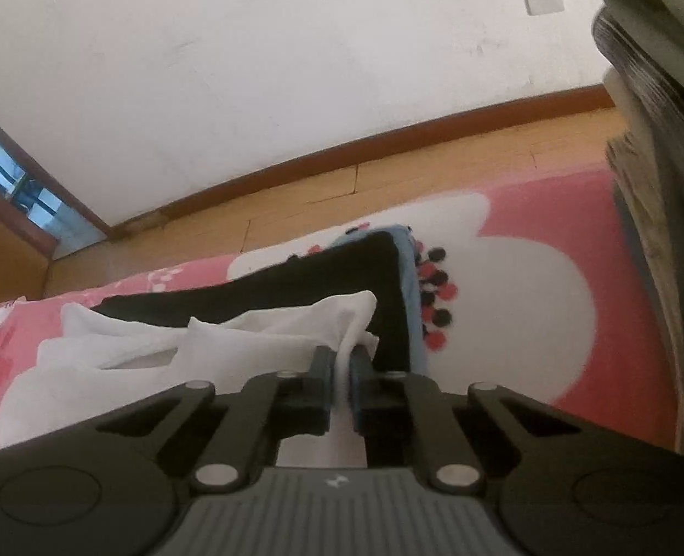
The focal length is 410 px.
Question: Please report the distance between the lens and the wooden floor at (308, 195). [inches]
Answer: 43 inches

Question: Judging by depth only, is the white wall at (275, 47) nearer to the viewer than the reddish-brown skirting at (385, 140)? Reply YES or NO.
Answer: YES

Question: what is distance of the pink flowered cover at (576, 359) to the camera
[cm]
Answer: 15 centimetres

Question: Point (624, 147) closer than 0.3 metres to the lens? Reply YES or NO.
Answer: YES

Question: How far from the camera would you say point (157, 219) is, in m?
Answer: 1.30 metres

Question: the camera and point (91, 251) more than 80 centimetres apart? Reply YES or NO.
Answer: YES

